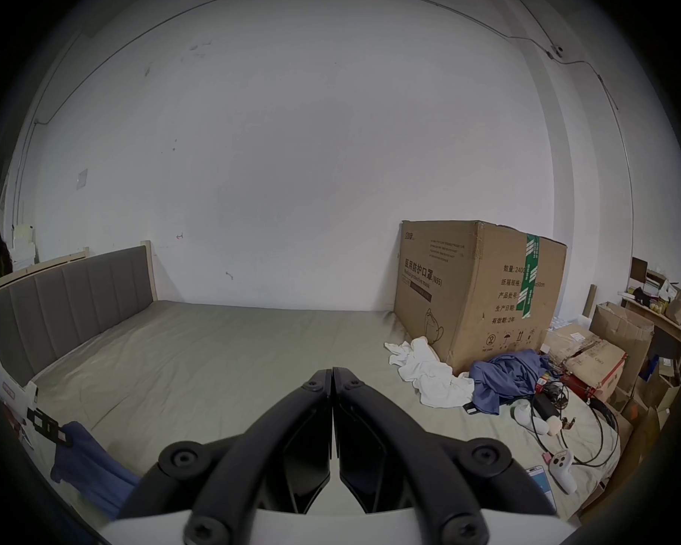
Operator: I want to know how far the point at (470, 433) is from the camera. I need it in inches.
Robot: 13.8
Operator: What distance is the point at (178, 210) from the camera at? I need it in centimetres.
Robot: 96.1
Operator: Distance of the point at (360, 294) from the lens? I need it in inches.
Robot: 44.8
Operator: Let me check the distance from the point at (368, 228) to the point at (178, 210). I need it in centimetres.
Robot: 108.9
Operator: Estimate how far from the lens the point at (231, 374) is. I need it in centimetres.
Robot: 54.0
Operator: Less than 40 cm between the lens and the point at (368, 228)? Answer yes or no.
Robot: no
